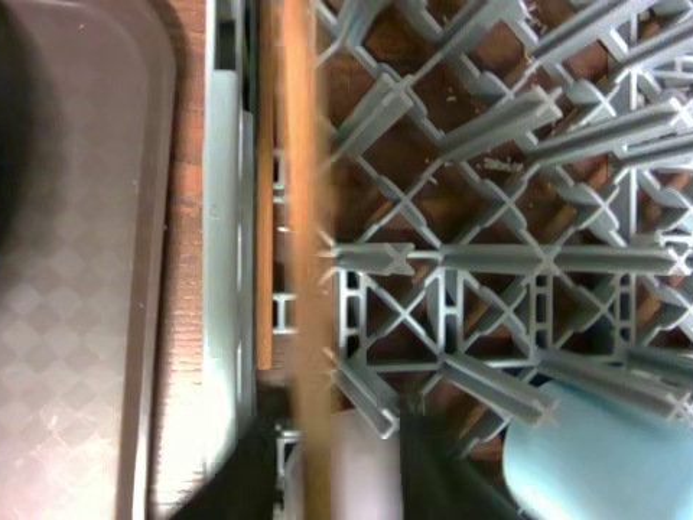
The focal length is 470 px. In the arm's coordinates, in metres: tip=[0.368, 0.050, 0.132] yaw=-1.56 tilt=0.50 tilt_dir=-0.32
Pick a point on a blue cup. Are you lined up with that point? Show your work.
Blue cup: at (634, 455)
Going straight down, the gripper lands at: (278, 340)
Error right in the image ~ 0.126 m
Error up in the image ~ -0.034 m
Image right, in the arm's axes = (cos(yaw), sin(yaw)) = (cos(-1.56), sin(-1.56)) = (0.011, -1.000)
Image up, in the arm's axes = (-sin(yaw), cos(yaw)) = (1.000, 0.011)
Move = error right * image right + error up * image up = 0.126 * (0.011, -1.000) + (-0.034) * (1.000, 0.011) = (-0.033, -0.126) m
Goal = tip + move = (0.368, 0.050) + (-0.033, -0.126) = (0.335, -0.076) m
Length of the move = sqrt((-0.033)**2 + (-0.126)**2) = 0.130 m
Lined up (within 0.02 m)? 0.130 >= 0.02, so no
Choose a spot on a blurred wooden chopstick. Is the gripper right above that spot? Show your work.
Blurred wooden chopstick: at (303, 217)
Going straight down, the gripper lands at: (278, 340)
Error right in the image ~ 0.001 m
Error up in the image ~ 0.049 m
Image right, in the arm's axes = (cos(yaw), sin(yaw)) = (cos(-1.56), sin(-1.56)) = (0.011, -1.000)
Image up, in the arm's axes = (-sin(yaw), cos(yaw)) = (1.000, 0.011)
Move = error right * image right + error up * image up = 0.001 * (0.011, -1.000) + 0.049 * (1.000, 0.011) = (0.049, 0.000) m
Goal = tip + move = (0.368, 0.050) + (0.049, 0.000) = (0.417, 0.050) m
Length of the move = sqrt(0.049**2 + 0.000**2) = 0.049 m
Lined up (within 0.02 m)? 0.049 >= 0.02, so no
